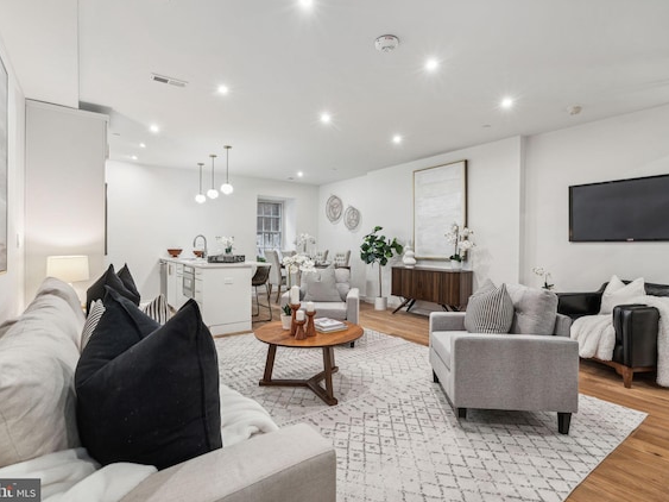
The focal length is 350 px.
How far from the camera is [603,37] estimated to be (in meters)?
2.41

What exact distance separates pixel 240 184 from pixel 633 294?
260 inches

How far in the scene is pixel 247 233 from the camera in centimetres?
757

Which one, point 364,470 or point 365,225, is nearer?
point 364,470

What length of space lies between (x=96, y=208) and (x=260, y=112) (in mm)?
1948

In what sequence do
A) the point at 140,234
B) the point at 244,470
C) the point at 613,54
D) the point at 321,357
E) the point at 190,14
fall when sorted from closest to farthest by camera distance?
the point at 244,470
the point at 190,14
the point at 613,54
the point at 321,357
the point at 140,234

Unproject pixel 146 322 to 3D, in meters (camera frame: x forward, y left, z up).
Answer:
(1.19, 0.63, -0.24)

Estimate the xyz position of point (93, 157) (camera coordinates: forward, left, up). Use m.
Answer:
(3.61, 2.44, 0.94)

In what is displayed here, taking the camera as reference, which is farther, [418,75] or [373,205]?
[373,205]

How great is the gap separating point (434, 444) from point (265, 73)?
2997 millimetres

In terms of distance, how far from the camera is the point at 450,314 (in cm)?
299

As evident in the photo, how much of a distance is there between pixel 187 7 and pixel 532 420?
343 centimetres

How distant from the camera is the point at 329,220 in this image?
8.29m

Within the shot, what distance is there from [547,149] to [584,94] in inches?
48.1

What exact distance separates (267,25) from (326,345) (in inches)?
87.0

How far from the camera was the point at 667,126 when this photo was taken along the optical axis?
3.55 m

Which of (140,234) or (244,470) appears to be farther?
(140,234)

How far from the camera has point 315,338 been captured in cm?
275

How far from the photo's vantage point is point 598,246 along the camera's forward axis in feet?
13.2

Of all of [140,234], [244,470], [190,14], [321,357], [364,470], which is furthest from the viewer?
[140,234]

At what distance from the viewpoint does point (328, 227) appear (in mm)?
8323

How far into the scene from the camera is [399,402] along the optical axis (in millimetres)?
2616

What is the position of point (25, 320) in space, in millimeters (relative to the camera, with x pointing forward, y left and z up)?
(1275, 1101, -248)
